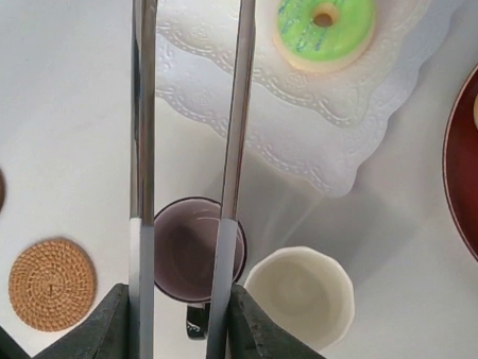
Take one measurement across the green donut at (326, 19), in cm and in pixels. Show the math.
Real size ≈ 6.3 cm
Edges: (278, 24), (373, 29)
Size in pixels = √((373 - 278)² + (29 - 24)²) = 95 px
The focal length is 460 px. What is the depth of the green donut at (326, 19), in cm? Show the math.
Depth = focal length · real size / size in pixels = 460 · 6.3 / 95 = 30.5 cm
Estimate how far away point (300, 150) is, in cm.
44.7
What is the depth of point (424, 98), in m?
0.439
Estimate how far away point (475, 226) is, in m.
0.421
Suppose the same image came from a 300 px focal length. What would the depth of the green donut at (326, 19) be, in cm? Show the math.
Depth = focal length · real size / size in pixels = 300 · 6.3 / 95 = 19.9 cm
